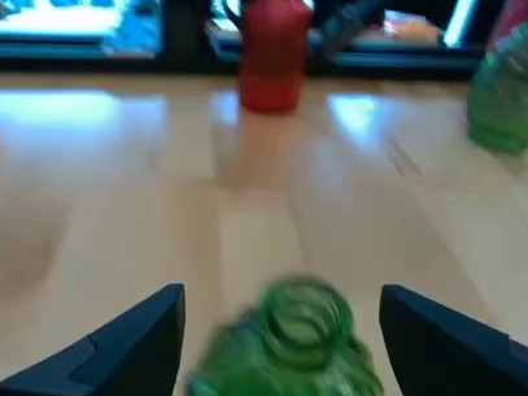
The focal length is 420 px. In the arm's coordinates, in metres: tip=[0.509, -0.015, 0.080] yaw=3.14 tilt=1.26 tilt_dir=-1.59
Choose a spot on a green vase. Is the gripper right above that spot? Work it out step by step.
Green vase: pixel (287, 366)
Going straight down, the gripper lands at: (276, 328)
Gap right in the picture ≈ 0.004 m
Gap up in the picture ≈ -0.007 m
Picture right, in the arm's axes = (cos(yaw), sin(yaw)) = (cos(3.14), sin(3.14)) = (-1.000, 0.002)
Picture up, in the arm's axes = (-sin(yaw), cos(yaw)) = (-0.002, -1.000)
Move = gap right × picture right + gap up × picture up = 0.004 × (-1.000, 0.002) + (-0.007) × (-0.002, -1.000) = (-0.004, 0.007) m
New position = tip + move = (0.509, -0.015) + (-0.004, 0.007) = (0.505, -0.008) m
Distance to move = √((-0.004)² + 0.007²) = 0.008 m
Lined up (within 0.02 m)? 0.008 < 0.02, so yes
